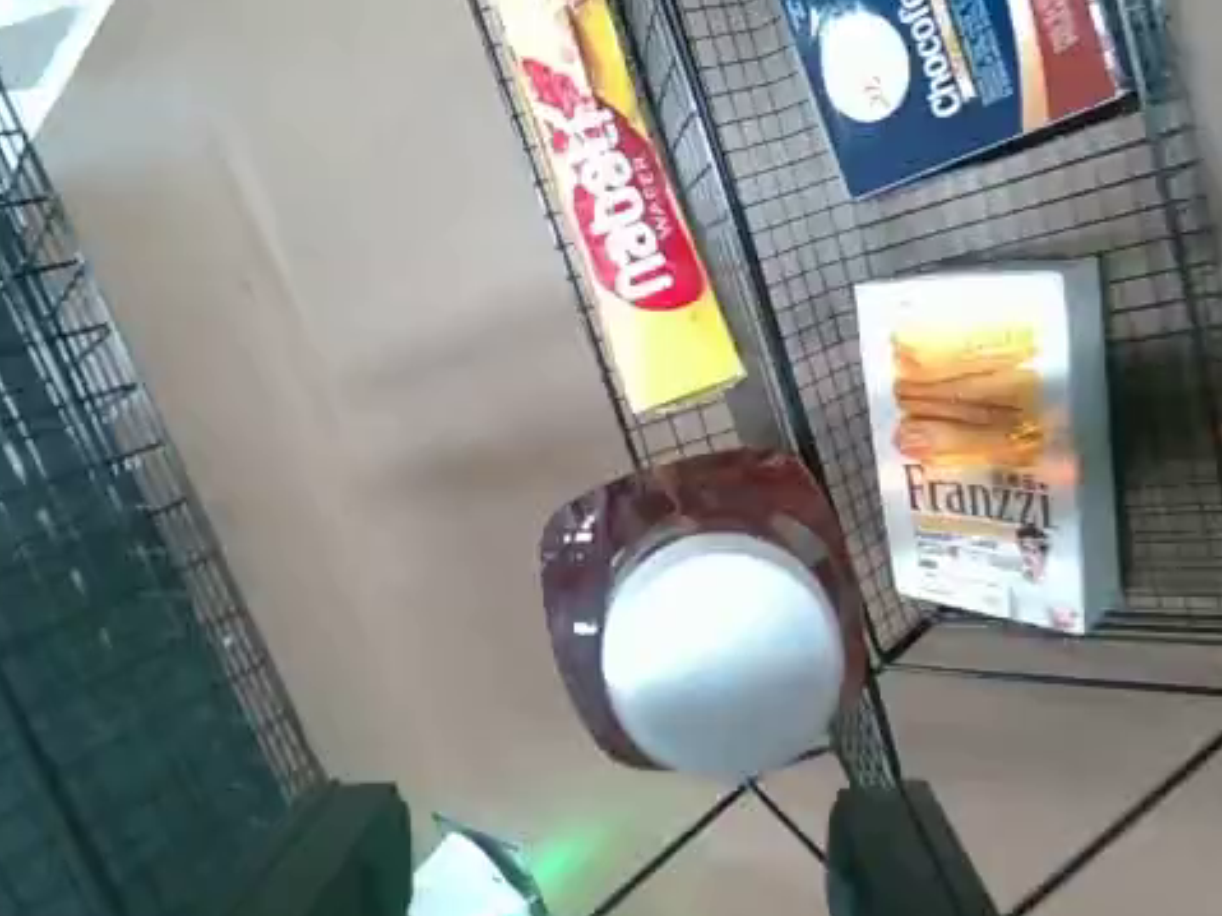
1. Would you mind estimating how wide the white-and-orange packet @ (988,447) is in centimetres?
10.3 centimetres
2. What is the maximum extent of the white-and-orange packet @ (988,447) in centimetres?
16.1 centimetres
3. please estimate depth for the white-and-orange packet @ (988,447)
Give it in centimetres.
42.5 centimetres
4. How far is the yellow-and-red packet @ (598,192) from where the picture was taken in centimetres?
28.4 centimetres
